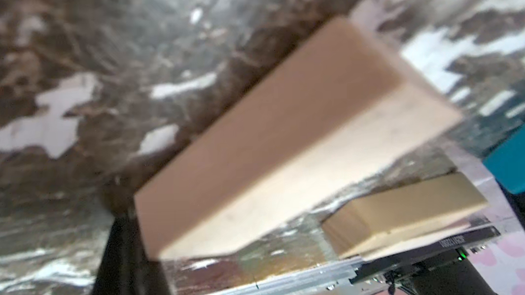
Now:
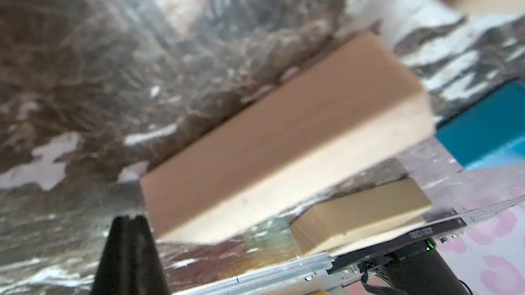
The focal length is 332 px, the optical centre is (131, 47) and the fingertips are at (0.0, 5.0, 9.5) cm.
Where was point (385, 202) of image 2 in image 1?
[432, 198]
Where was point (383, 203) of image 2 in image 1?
[430, 199]
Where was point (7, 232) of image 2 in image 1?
[7, 213]
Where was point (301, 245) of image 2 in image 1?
[334, 247]
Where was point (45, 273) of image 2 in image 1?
[51, 267]
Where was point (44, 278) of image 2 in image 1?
[50, 275]
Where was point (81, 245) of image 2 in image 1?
[93, 235]
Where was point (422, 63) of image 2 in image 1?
[516, 9]
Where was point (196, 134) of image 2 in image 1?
[237, 90]
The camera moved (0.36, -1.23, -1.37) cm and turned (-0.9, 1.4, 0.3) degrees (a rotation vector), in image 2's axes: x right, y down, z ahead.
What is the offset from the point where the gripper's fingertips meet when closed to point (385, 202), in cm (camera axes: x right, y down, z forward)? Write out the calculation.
Same point in image 1: (432, 198)
Lens distortion: small
Corrected for the turn = (432, 198) rotated by (0.9, -1.4, -0.3) degrees = (416, 187)
Disparity in x = 416 − 385 = 31 px
Pixels from centre = 416 − 131 = 285 px
Depth = (focal length × move right − pixels from centre × move ahead) ÷ disparity = (332 × 0.36 − 285 × (-1.37)) ÷ 31 = (119.52 − (-390.45)) ÷ 31 = 509.97 ÷ 31 = 16.5 cm
Right of the camera ≈ 12.7 cm
Down from the camera ≈ 7.2 cm
Offset = (right, down, depth) − fingertips = (12.7, 7.2, 16.5) − (0.0, 5.0, 9.5) = (12.7, 2.2, 7.0) cm
Between the fingers? no
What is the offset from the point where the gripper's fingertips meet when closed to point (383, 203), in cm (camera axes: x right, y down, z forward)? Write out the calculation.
Same point in image 1: (430, 199)
Lens distortion: small
Corrected for the turn = (430, 199) rotated by (0.9, -1.4, -0.3) degrees = (414, 188)
Disparity in x = 414 − 383 = 31 px
Pixels from centre = 414 − 131 = 283 px
Depth = (focal length × move right − pixels from centre × move ahead) ÷ disparity = (332 × 0.36 − 283 × (-1.37)) ÷ 31 = (119.52 − (-387.71)) ÷ 31 = 507.23 ÷ 31 = 16.4 cm
Right of the camera ≈ 12.5 cm
Down from the camera ≈ 7.2 cm
Offset = (right, down, depth) − fingertips = (12.5, 7.2, 16.4) − (0.0, 5.0, 9.5) = (12.5, 2.2, 6.9) cm
Between the fingers? no
